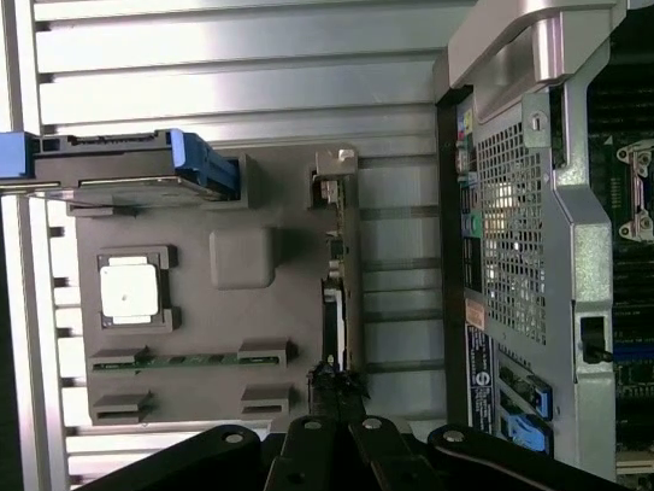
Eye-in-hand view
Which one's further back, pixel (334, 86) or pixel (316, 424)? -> Farther: pixel (334, 86)
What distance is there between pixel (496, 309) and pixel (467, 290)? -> Best guess: 5.4 cm.
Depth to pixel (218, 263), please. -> The camera is 21.9 cm from pixel (218, 263).
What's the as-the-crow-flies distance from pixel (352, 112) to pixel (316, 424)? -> The distance is about 29.0 cm.
